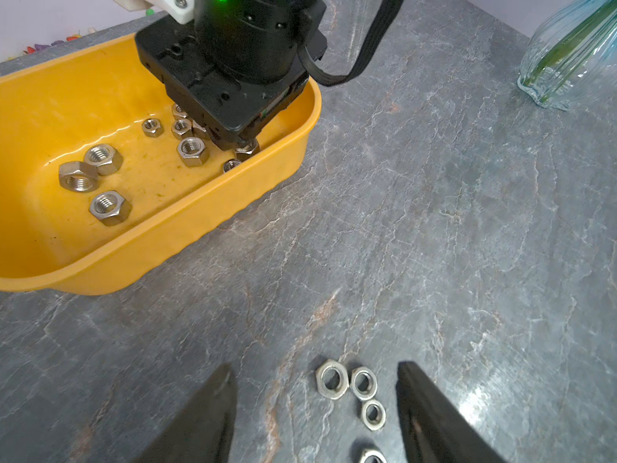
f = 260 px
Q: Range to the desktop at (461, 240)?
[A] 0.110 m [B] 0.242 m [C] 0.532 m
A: [B] 0.242 m
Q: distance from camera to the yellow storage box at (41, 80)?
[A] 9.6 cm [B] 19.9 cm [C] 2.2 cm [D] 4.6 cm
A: [B] 19.9 cm
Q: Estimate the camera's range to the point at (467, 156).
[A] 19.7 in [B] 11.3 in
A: [B] 11.3 in
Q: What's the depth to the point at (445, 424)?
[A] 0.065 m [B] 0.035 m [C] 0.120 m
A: [A] 0.065 m
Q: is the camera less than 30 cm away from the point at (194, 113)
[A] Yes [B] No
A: [A] Yes
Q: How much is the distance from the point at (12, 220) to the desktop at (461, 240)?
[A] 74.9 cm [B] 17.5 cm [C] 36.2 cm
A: [C] 36.2 cm
